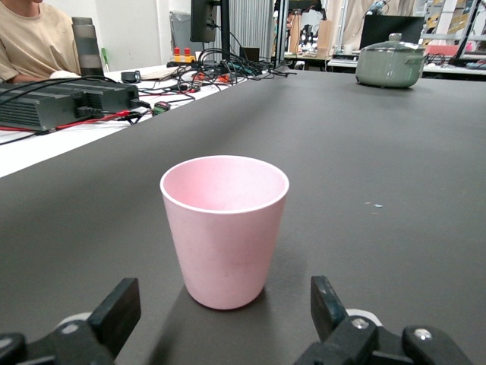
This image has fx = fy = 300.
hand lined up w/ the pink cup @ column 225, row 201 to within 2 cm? No.
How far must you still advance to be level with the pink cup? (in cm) 5.3 cm.
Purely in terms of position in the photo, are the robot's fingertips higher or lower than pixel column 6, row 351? Higher.
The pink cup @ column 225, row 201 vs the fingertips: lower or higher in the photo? Higher.
